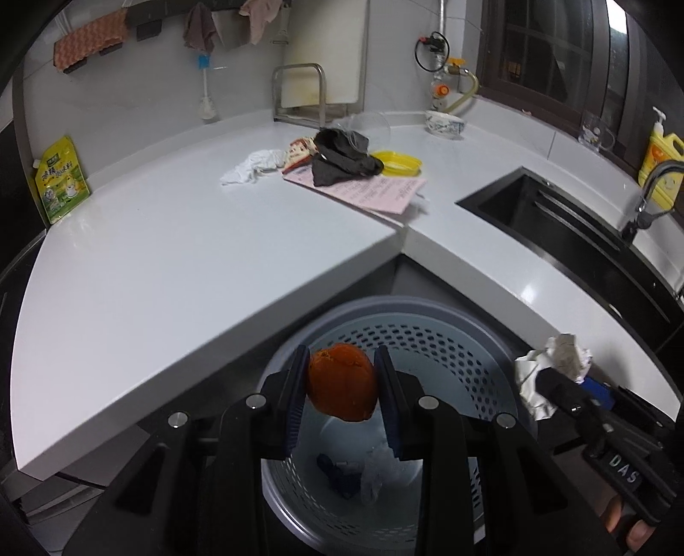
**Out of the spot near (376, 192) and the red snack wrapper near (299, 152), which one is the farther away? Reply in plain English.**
I think the red snack wrapper.

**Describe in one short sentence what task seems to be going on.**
Rubbish seems to be getting cleared from the counter into a bin.

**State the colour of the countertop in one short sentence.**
The countertop is white.

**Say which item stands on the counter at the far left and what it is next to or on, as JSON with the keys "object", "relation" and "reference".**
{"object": "yellow-green pouch", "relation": "on", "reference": "white counter"}

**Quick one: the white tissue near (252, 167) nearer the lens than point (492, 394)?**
No

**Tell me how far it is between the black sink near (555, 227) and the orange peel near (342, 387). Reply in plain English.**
Estimated: 66.1 centimetres.

